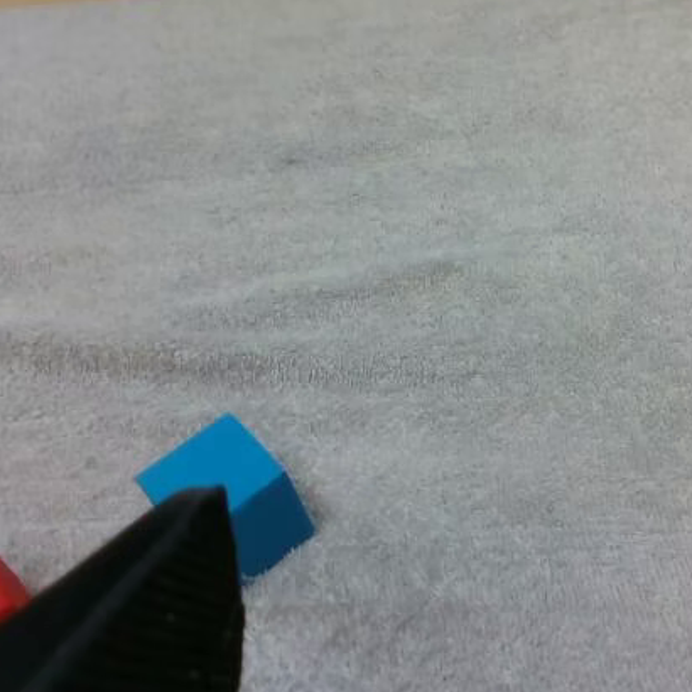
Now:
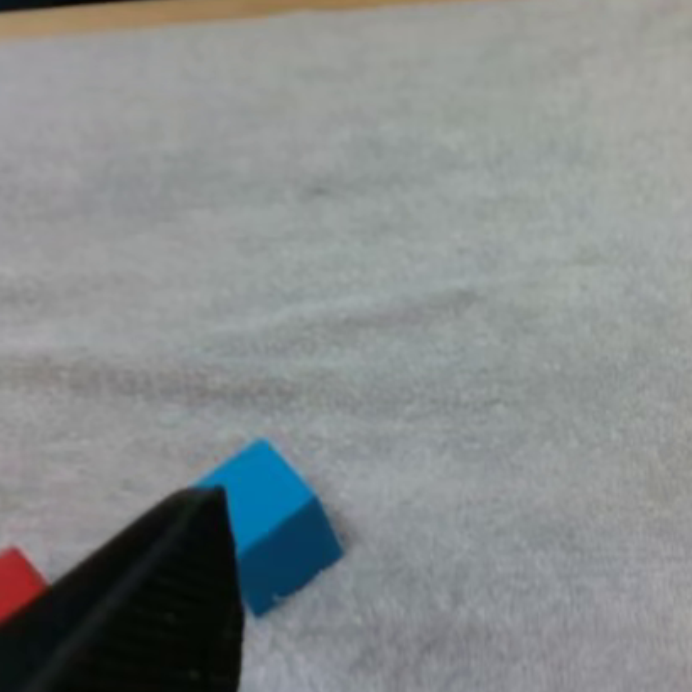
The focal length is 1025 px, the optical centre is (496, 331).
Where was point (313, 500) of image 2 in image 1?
[283, 476]
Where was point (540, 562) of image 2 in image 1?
[519, 537]
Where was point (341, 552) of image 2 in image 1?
[313, 529]
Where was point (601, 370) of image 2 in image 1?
[582, 340]
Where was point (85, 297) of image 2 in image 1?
[49, 272]
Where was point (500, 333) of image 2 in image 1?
[478, 304]
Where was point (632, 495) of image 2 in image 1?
[613, 467]
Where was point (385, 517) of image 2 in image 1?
[359, 492]
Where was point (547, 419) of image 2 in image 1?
[526, 391]
